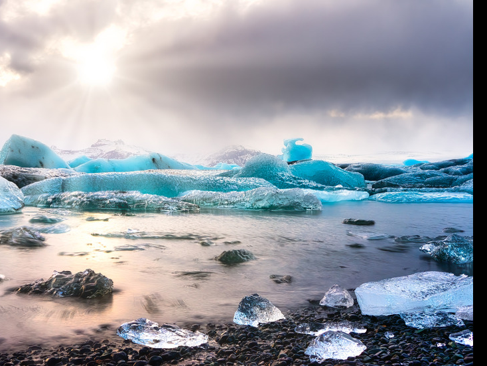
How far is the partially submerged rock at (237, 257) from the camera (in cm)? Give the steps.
Opposite edges: (214, 259), (253, 253)
True size ≈ 21.8 cm
Size in the image = √((253 - 214)² + (259 - 253)²) = 39 px
Focal length ≈ 360 px
Depth = focal length × true size / size in the image = 360 × 21.8 / 39 = 201.2 cm
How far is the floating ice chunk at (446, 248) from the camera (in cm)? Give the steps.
Opposite edges: (419, 248), (473, 248)
True size ≈ 30.7 cm
Size in the image = 473 - 419 = 54 px
Depth = focal length × true size / size in the image = 360 × 30.7 / 54 = 204.7 cm
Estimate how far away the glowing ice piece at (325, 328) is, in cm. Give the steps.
Opposite edges: (294, 329), (363, 327)
True size ≈ 21.8 cm
Size in the image = √((363 - 294)² + (329 - 327)²) = 69 px
Depth = focal length × true size / size in the image = 360 × 21.8 / 69 = 113.7 cm
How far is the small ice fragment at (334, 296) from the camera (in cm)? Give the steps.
Opposite edges: (319, 301), (354, 302)
True size ≈ 12.9 cm
Size in the image = √((354 - 319)² + (302 - 301)²) = 35 px
Depth = focal length × true size / size in the image = 360 × 12.9 / 35 = 132.7 cm
